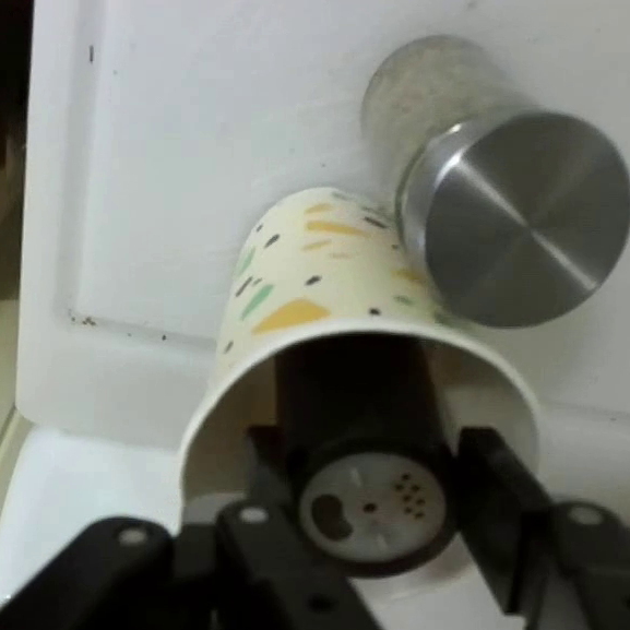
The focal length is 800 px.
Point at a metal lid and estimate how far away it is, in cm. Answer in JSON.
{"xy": [529, 220], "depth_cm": 16.0}
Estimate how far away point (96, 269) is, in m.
0.283
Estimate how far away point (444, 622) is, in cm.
31.0
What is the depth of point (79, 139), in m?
0.257
